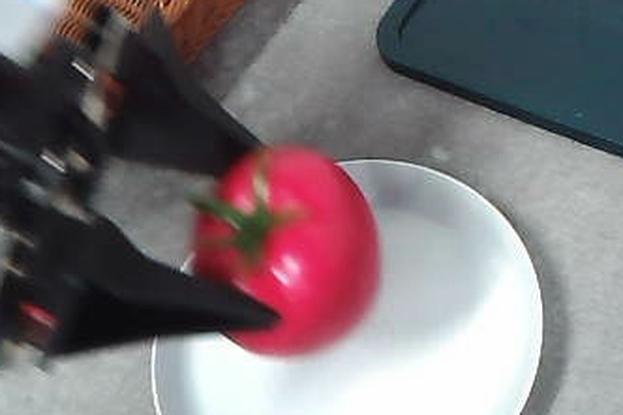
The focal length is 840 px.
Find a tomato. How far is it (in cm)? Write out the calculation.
Pixel: (286, 226)
Opposite edges: (240, 162), (336, 338)
Apparent span = sqrt((336 - 240)^2 + (338 - 162)^2) = 200 px
Real span: about 7.3 cm
Depth = focal length * real span / apparent span = 840 * 7.3 / 200 = 30.7 cm
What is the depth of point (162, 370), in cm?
41.0
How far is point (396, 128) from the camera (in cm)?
44.6
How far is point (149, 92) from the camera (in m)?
0.31
